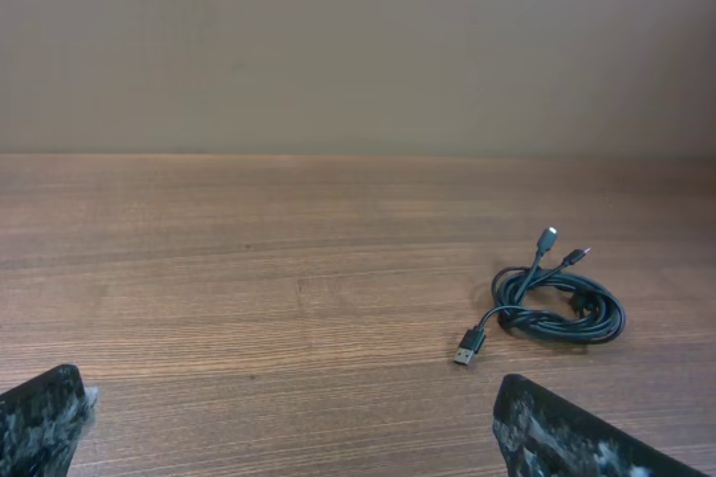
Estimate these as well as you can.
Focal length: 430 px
<question>Find the distance between the small plug at x=474, y=337 and the camera. Use a full sentence.</question>
<answer>From where the picture was taken, the small plug at x=474, y=337 is about 32.6 centimeters away.</answer>
<question>Compute the lateral displacement of the small plug at x=474, y=337 from the center of the fingertips. Use a full sentence.</question>
<answer>Measured left/right from the fingertips, the small plug at x=474, y=337 sits 13.5 centimeters right.</answer>
